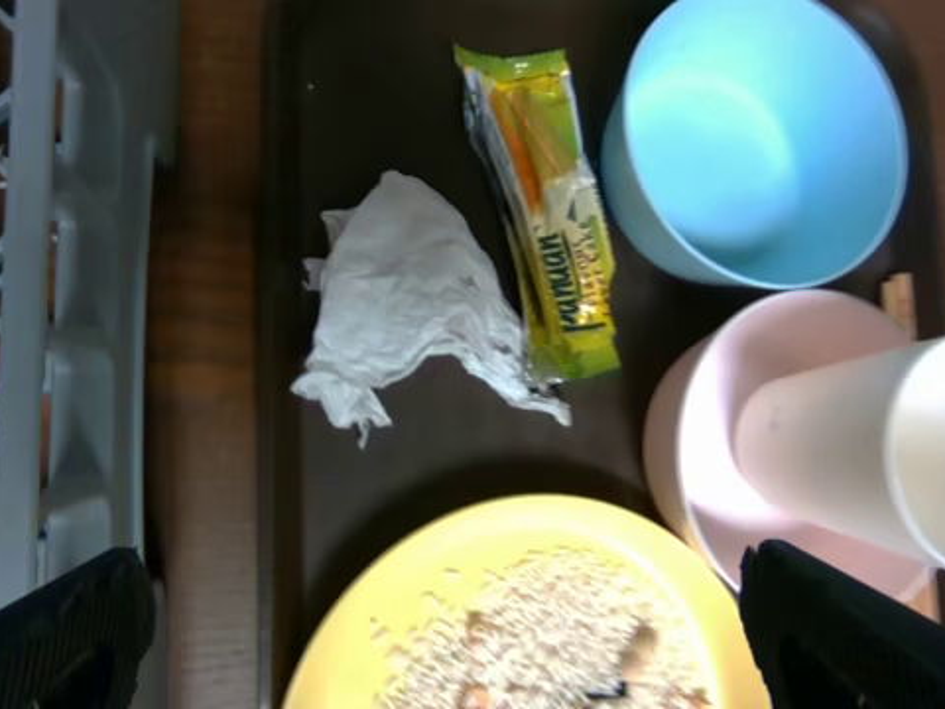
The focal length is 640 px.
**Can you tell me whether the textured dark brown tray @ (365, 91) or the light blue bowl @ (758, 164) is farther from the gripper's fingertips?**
The light blue bowl

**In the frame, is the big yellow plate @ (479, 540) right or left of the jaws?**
Right

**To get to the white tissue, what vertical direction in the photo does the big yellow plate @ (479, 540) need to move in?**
Up

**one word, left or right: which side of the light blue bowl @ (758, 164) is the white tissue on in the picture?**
Left

